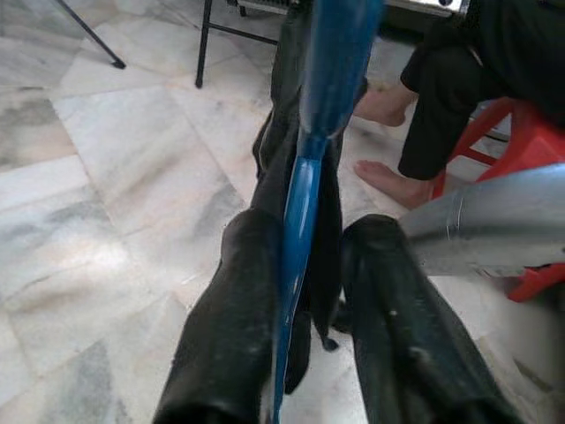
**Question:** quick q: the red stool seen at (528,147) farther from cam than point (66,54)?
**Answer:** No.

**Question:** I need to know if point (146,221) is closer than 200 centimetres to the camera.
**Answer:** Yes.

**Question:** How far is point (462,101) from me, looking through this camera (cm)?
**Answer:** 69.4 centimetres.

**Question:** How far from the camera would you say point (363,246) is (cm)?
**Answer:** It's about 8.2 centimetres away.

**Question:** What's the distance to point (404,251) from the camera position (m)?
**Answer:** Somewhere near 0.078 metres.

